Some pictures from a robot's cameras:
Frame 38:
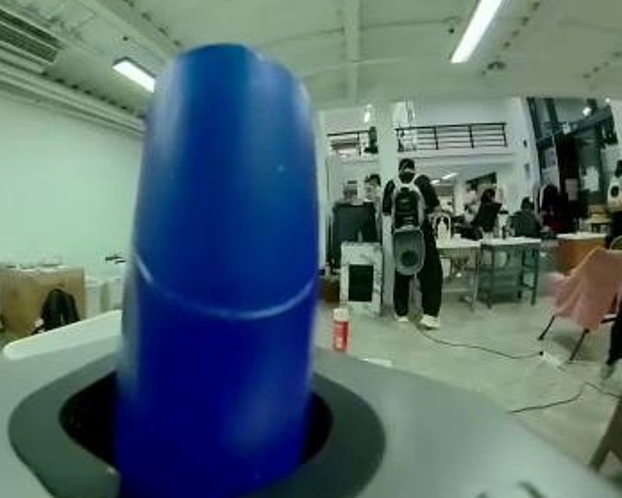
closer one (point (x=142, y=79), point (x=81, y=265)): Point (x=142, y=79).
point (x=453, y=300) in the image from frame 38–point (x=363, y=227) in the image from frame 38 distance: 4.8 feet.
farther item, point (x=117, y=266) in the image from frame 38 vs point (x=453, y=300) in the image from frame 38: Point (x=453, y=300) in the image from frame 38.
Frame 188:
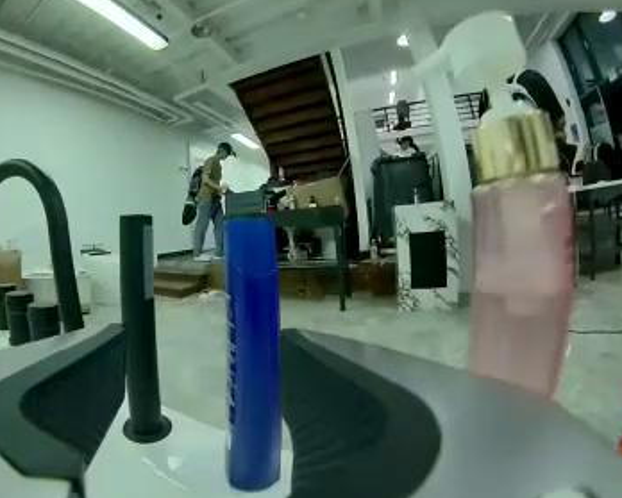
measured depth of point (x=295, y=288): 8.8 feet.
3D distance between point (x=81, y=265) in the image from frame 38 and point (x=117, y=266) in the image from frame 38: 1.5 feet.
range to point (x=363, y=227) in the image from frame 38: 12.3 feet.
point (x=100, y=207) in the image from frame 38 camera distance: 8.9 feet.
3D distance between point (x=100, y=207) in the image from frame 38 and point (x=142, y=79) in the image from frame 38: 6.1 feet.
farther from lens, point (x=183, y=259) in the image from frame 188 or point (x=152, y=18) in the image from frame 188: Point (x=183, y=259) in the image from frame 188.
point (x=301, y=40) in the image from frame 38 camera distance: 7.2 feet.
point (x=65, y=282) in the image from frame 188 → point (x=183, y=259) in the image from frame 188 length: 11.8 feet.
